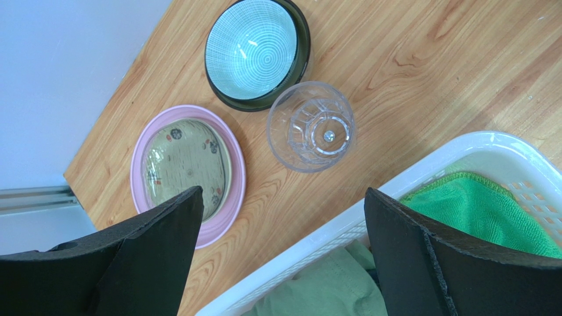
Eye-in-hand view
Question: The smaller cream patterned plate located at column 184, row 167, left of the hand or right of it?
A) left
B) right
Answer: A

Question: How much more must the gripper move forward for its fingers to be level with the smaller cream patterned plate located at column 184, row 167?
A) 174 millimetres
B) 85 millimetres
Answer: A

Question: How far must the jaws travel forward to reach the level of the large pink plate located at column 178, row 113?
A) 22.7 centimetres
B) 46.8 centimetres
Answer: A

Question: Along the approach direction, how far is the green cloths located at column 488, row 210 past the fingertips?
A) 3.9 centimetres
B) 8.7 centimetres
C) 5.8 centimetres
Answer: A

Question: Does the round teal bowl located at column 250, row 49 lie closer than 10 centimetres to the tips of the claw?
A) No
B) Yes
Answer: A

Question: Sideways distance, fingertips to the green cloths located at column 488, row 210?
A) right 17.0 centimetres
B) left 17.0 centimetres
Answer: A

